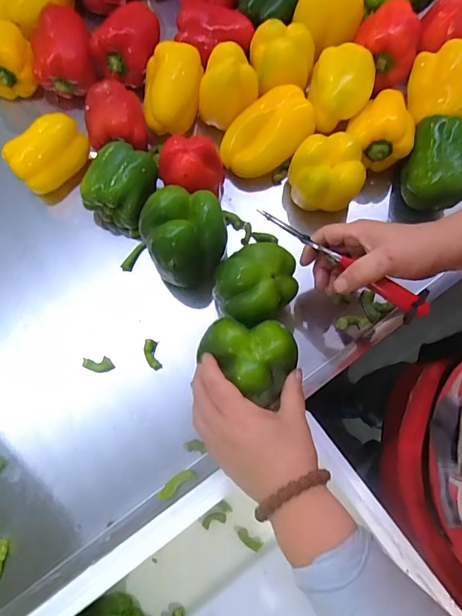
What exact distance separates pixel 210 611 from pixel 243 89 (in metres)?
0.67

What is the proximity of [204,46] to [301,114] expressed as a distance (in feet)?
0.52

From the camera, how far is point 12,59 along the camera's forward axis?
20.59 inches

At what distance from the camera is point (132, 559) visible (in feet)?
1.35

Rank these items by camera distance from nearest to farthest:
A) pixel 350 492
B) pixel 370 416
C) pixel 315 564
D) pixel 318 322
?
pixel 315 564 → pixel 350 492 → pixel 318 322 → pixel 370 416

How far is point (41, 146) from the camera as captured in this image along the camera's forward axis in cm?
50.0

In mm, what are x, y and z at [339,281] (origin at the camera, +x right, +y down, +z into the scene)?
(101, -24, 390)

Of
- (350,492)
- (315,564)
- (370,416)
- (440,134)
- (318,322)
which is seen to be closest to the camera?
(315,564)

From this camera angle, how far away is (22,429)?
478mm

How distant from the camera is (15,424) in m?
0.48

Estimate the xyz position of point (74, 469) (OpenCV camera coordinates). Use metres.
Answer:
(-0.173, 0.179, 0.466)

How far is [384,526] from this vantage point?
1.375ft

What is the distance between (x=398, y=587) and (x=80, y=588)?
29.4 centimetres

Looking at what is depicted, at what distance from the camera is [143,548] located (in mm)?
413

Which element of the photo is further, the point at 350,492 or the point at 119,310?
the point at 119,310

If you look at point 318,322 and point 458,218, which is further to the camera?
point 318,322

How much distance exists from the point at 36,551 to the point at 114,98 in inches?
20.16

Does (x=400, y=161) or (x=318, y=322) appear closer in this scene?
(x=400, y=161)

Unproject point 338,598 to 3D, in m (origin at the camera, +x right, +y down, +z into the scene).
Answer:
(0.073, 0.198, 0.286)

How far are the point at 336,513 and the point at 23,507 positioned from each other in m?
0.34

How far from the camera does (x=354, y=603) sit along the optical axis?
11.06 inches

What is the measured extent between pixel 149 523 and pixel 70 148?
1.450 feet

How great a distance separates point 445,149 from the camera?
485 millimetres
